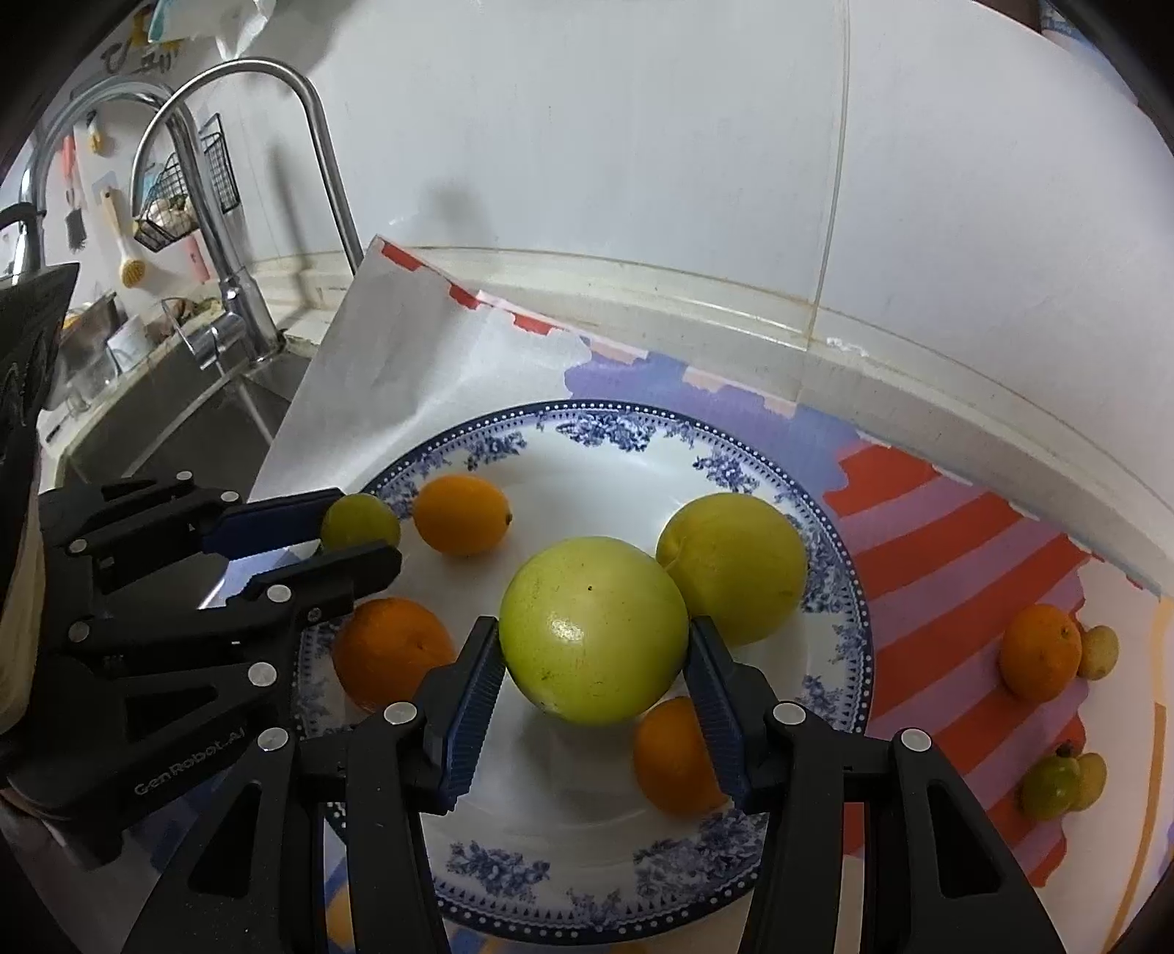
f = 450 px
Operator: Is the large green fruit at <593, 630> too wide for the fingers, given they open to 3 centimetres?
[A] Yes
[B] No
Robot: [A] Yes
Operator: Going by the image alone, is the blue-and-white plate at <556, 849> on the right or the left of the yellow-green fruit at <735, 558>?
[A] left
[B] right
Robot: [A] left
Operator: vertically in the picture, does the blue-and-white plate at <556, 849> go down or up to reach the large green fruit at <593, 630>?
[A] up
[B] down
Robot: [A] up
